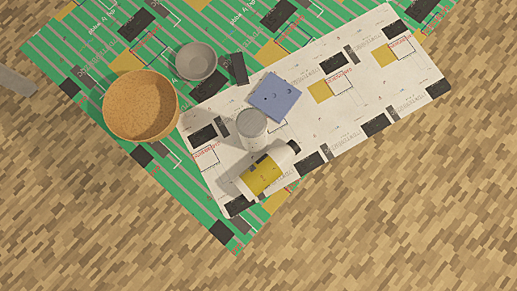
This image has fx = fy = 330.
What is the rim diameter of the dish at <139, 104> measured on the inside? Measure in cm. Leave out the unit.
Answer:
14.4
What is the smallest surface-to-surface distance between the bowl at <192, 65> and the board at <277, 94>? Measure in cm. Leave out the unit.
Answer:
9.3
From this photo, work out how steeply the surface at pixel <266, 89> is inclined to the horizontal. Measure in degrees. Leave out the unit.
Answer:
0
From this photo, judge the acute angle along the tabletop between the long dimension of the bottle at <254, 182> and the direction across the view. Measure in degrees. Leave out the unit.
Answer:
40
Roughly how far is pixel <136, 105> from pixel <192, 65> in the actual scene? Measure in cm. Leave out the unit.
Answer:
14.4
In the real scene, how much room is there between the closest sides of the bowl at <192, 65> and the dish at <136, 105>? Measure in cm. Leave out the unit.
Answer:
3.2
